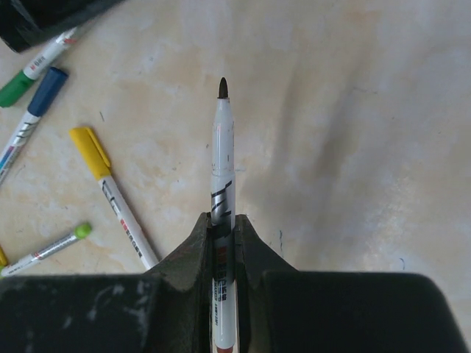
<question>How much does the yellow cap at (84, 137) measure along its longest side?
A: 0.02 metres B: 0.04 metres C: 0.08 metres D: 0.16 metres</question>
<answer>B</answer>
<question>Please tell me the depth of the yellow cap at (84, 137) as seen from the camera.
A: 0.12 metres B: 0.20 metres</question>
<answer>B</answer>
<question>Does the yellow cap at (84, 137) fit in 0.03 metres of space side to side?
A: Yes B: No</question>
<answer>A</answer>
